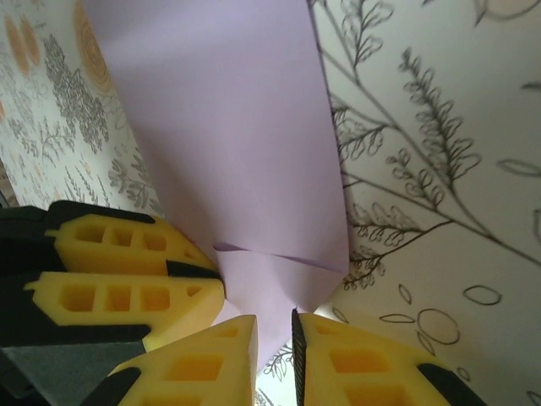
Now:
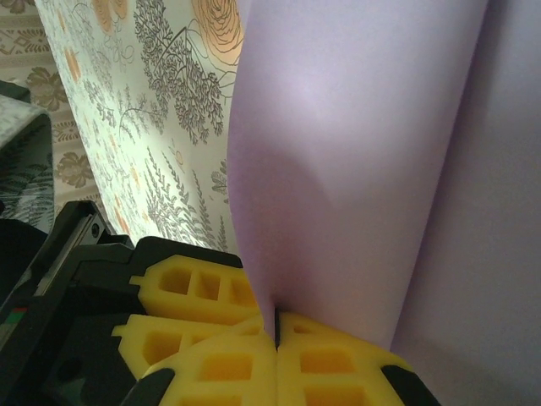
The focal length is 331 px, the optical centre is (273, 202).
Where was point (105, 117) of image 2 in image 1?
[29, 150]
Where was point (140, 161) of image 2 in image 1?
[61, 181]
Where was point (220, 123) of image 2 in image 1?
[106, 133]
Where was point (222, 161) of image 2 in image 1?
[112, 161]
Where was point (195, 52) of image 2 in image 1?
[86, 85]
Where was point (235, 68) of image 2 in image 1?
[110, 94]
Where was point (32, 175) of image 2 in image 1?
out of view
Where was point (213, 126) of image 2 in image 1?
[103, 136]
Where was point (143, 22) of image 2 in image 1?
[51, 66]
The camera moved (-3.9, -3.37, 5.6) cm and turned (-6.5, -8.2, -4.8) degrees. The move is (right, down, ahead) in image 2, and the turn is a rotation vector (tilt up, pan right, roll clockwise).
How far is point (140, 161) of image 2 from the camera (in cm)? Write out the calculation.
In image 1: (61, 181)
Lens distortion: small
Corrected for the turn = (61, 181) rotated by (6.5, 8.2, 4.8) degrees = (124, 131)
Disparity in y = 131 - 161 = -30 px
Pixels from centre = 131 - 202 = -71 px
Depth = (focal length × move down - pixels from centre × move ahead) / disparity = (331 × (-3.37) - (-71) × 5.6) / (-30) = (-1115.47 - (-397.6)) / (-30) = -717.87 / (-30) = 23.9 cm
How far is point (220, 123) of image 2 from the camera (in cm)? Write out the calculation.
In image 1: (106, 133)
Lens distortion: small
Corrected for the turn = (106, 133) rotated by (6.5, 8.2, 4.8) degrees = (165, 86)
Disparity in x = 165 - 220 = -55 px
Pixels from centre = 165 - 273 = -108 px
Depth = (focal length × move right - pixels from centre × move ahead) / disparity = (331 × (-3.9) - (-108) × 5.6) / (-55) = (-1290.9 - (-604.8)) / (-55) = -686.1 / (-55) = 12.5 cm
